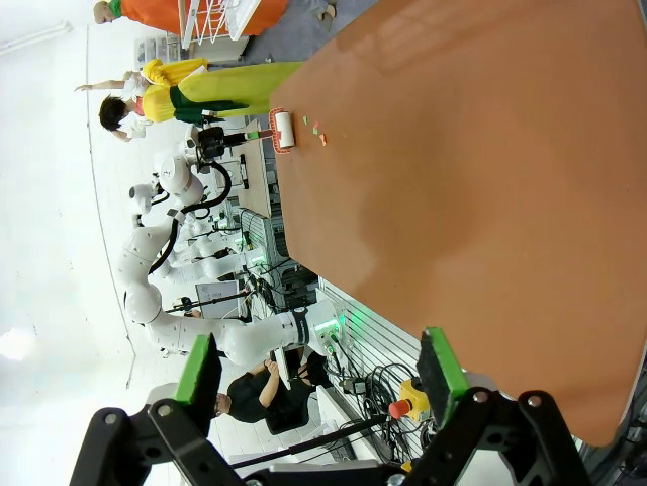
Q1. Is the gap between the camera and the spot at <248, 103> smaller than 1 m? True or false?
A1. false

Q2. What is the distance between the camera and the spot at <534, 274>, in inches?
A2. ~14.9 in

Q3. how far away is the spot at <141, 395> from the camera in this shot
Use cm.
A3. ~346.8 cm

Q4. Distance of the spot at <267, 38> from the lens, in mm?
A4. ~3927 mm

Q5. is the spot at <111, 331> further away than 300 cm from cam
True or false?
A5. true

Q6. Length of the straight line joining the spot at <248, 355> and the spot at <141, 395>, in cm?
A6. ~323.3 cm

